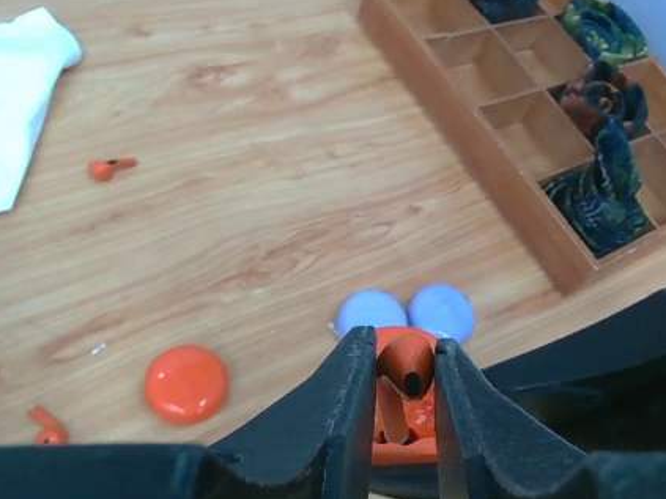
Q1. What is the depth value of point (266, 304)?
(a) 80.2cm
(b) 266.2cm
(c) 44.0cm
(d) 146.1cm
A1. c

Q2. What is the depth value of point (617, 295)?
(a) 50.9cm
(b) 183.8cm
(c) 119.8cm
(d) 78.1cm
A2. a

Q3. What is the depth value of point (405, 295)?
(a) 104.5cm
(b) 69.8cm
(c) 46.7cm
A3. c

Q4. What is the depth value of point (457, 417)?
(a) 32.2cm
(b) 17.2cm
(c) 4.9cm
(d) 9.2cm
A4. d

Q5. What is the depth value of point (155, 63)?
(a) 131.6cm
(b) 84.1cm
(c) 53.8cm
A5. c

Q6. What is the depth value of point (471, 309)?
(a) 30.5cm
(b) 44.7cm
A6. b

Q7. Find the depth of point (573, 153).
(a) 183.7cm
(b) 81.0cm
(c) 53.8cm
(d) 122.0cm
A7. c

